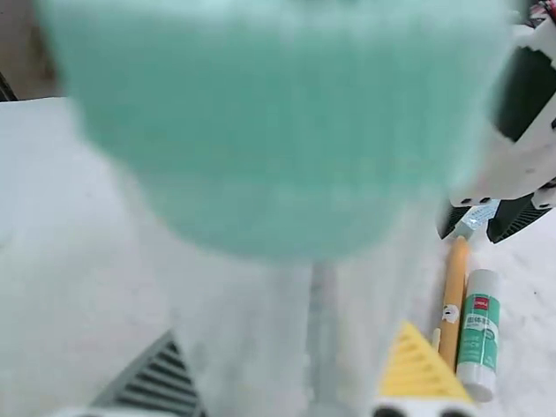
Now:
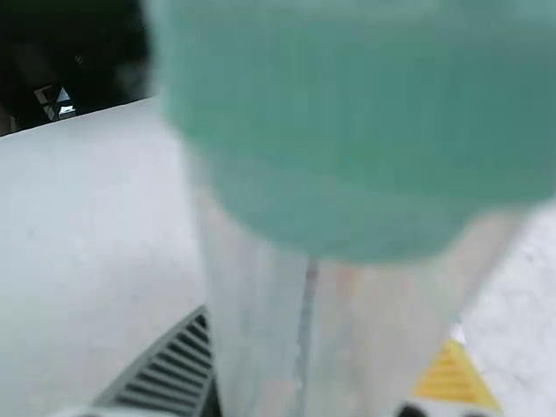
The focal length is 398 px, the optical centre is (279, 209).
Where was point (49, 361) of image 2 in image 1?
[91, 325]
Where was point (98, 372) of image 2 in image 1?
[135, 346]
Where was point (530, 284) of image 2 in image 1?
out of view
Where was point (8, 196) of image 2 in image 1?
[73, 158]
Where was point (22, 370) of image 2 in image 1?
[63, 329]
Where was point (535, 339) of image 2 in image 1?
out of view
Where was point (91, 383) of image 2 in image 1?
[127, 356]
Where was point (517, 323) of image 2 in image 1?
out of view
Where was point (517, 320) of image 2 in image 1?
out of view
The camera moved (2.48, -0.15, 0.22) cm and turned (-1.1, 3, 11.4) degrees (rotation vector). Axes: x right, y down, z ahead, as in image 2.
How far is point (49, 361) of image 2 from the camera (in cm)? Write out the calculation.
Same point in image 1: (91, 325)
Lens distortion: small
With the camera's turn undone = (91, 325) rotated by (1.1, -3, -11.4) degrees = (93, 357)
Disparity in x = 93 - 49 = 44 px
Pixels from centre = 93 - 279 = -186 px
Depth = (focal length * move right - pixels from centre * move ahead) / disparity = (398 * 2.48 - (-186) * 0.22) / 44 = (987.04 - (-40.92)) / 44 = 1027.96 / 44 = 23.4 cm
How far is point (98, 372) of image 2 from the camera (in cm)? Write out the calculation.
Same point in image 1: (135, 346)
Lens distortion: small
With the camera's turn undone = (135, 346) rotated by (1.1, -3, -11.4) degrees = (142, 368)
Disparity in x = 142 - 98 = 44 px
Pixels from centre = 142 - 279 = -137 px
Depth = (focal length * move right - pixels from centre * move ahead) / disparity = (398 * 2.48 - (-137) * 0.22) / 44 = (987.04 - (-30.14)) / 44 = 1017.18 / 44 = 23.1 cm
